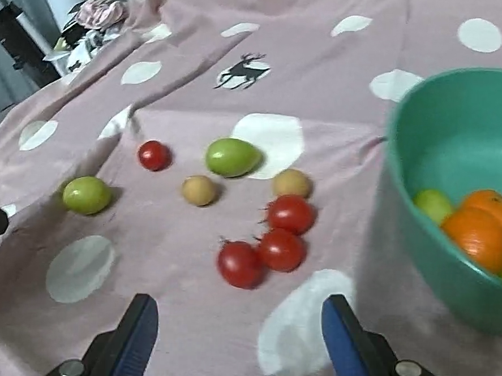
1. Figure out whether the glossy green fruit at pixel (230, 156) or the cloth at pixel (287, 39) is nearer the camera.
the glossy green fruit
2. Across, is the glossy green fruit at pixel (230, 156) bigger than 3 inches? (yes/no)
no
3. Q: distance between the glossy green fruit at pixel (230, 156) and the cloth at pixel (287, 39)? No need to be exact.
12 inches
